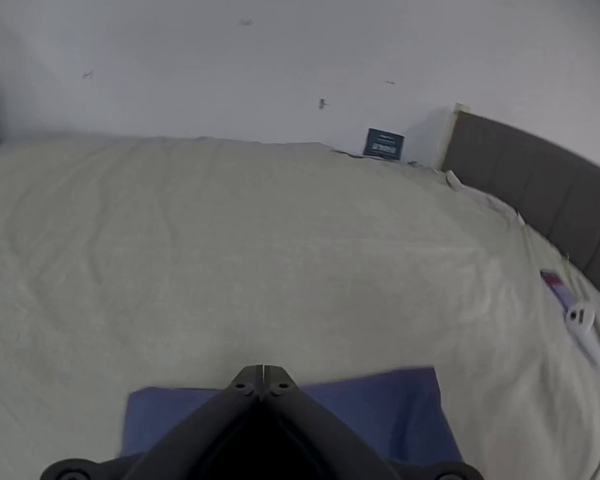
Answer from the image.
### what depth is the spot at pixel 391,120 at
Estimated at 1.089 meters.

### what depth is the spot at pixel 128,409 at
Estimated at 0.155 meters.

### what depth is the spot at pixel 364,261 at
Estimated at 0.392 meters.

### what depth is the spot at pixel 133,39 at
Estimated at 0.749 meters.

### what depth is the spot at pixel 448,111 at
Estimated at 1.084 meters.

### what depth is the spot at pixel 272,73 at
Estimated at 0.929 meters.

